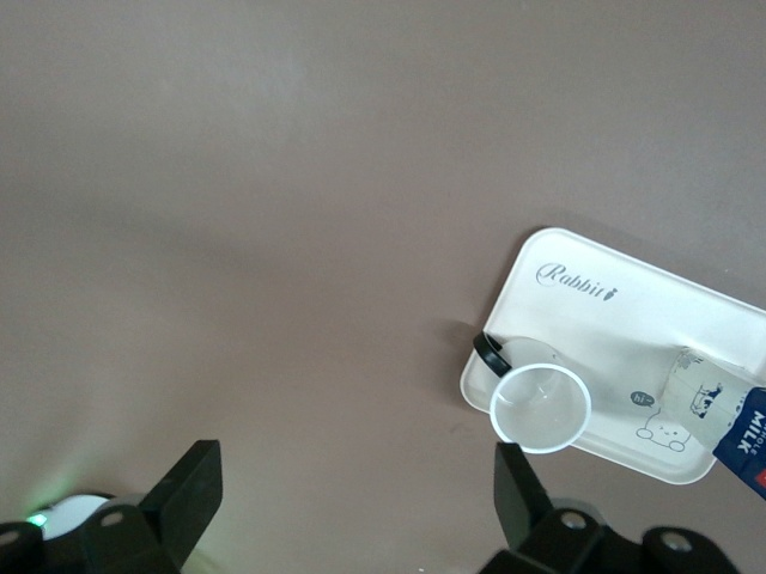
Q1. With pixel x increasing to the right, is the image centre's x minus the cup's x-coordinate negative or positive?
A1. negative

Q2. In the camera's view, shifting the gripper which way, right or left, would narrow the sideways gap to the cup?
A2. right

